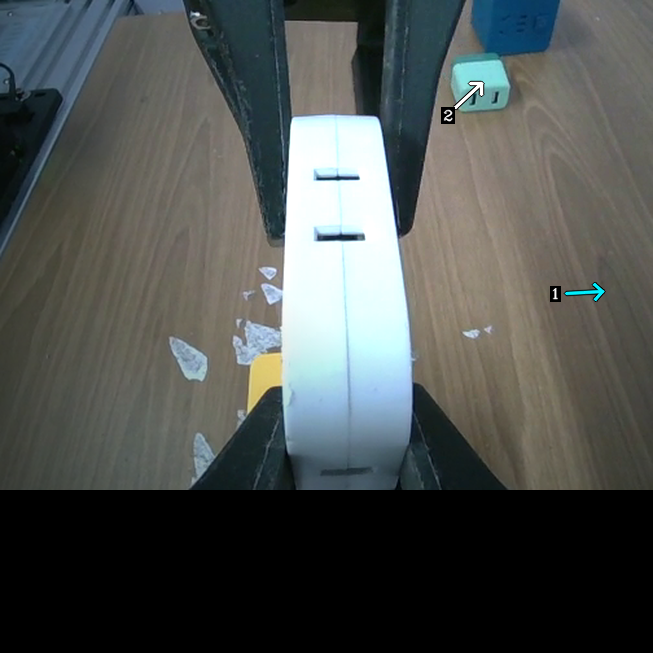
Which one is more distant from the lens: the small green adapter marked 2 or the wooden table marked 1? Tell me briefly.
The small green adapter, I'd say.

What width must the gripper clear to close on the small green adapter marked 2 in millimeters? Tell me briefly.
Something like 46 mm.

